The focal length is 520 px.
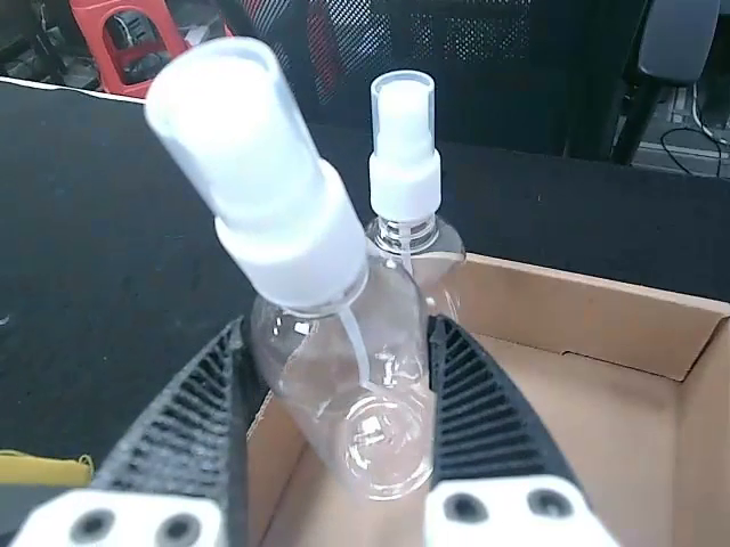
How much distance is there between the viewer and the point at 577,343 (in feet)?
0.765

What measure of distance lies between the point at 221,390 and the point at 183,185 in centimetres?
31.1

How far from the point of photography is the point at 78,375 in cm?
28.5

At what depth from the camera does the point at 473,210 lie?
0.318 metres

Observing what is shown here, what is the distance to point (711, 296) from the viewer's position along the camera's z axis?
0.251m

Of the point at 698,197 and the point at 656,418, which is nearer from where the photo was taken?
the point at 656,418

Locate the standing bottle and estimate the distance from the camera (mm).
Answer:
(411,233), 182 mm

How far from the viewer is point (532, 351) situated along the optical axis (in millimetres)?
249

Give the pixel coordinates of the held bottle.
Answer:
(342, 386)

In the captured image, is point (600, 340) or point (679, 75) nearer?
point (600, 340)

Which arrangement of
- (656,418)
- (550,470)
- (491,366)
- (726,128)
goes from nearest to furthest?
(550,470) < (491,366) < (656,418) < (726,128)

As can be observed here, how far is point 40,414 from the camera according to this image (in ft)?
0.893

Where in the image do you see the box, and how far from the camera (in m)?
(593, 309), 0.215 m

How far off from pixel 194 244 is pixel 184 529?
11.11 inches

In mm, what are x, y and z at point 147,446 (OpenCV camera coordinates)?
(-37, 31, 91)

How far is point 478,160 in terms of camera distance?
1.144 ft

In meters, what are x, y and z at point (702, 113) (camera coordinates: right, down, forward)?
(0.835, -0.377, 1.262)

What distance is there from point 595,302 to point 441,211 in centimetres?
13.0

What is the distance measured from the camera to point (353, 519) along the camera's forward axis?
0.702 feet

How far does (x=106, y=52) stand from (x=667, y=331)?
131.1 centimetres
